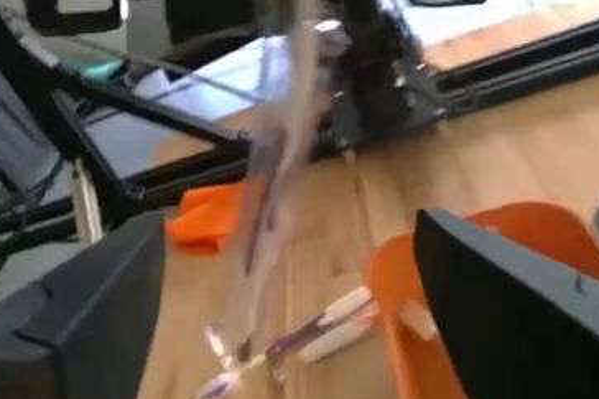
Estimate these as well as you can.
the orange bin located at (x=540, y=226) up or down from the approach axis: Down
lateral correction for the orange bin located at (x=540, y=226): Right
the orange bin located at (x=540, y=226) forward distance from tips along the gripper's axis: 22.2 centimetres
